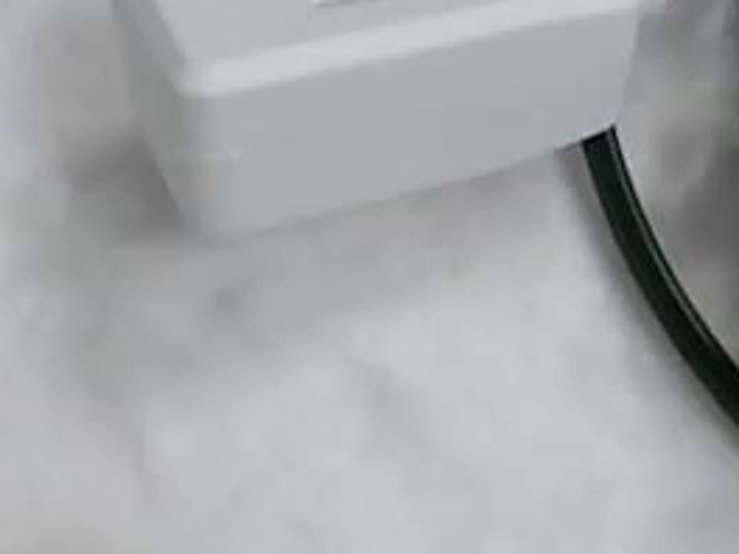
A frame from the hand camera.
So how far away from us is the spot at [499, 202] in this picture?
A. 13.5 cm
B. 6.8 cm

A.

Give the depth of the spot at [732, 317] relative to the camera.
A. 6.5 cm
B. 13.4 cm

B.

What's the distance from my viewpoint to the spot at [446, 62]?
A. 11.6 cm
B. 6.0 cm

A.

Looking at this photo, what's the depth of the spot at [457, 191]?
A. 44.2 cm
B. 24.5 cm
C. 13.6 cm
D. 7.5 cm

C.

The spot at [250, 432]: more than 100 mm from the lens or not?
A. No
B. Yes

B.

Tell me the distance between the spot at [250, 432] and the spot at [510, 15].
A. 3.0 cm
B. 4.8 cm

B.

